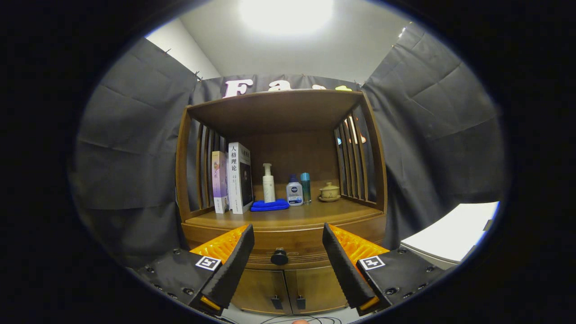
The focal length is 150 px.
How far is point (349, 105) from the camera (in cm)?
43.2
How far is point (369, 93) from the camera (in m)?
1.21
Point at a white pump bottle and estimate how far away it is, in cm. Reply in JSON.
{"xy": [268, 178], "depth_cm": 56.2}
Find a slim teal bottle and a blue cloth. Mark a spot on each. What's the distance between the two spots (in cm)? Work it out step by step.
Slim teal bottle: at (304, 177), depth ≈ 57.3 cm
Blue cloth: at (261, 206), depth ≈ 48.5 cm
Offset in the image plane ≈ 19.1 cm
Depth offset = 57.3 − 48.5 = 8.8 cm
Total distance = √(offset in the image plane² + depth offset²) = √(19.1² + 8.8²) = 21.0 cm
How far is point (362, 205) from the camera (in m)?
0.43
